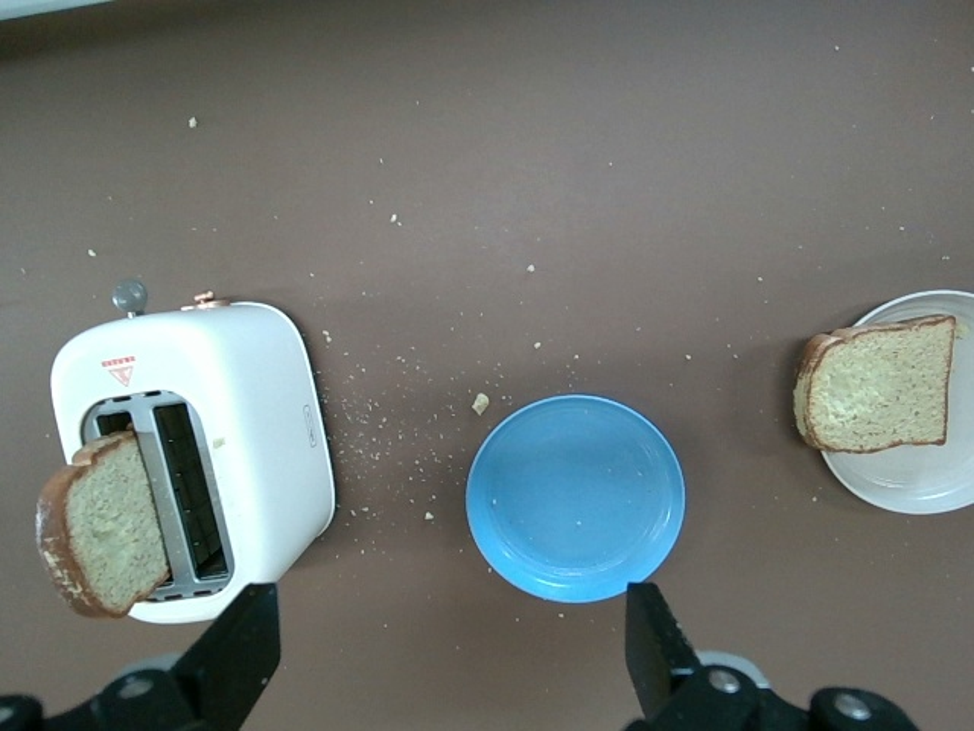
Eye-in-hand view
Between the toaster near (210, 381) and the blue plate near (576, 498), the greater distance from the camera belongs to the blue plate.
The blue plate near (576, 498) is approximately 19.7 cm in width.
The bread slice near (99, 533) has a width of 7.6 cm.
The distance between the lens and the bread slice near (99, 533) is 36.1 cm.
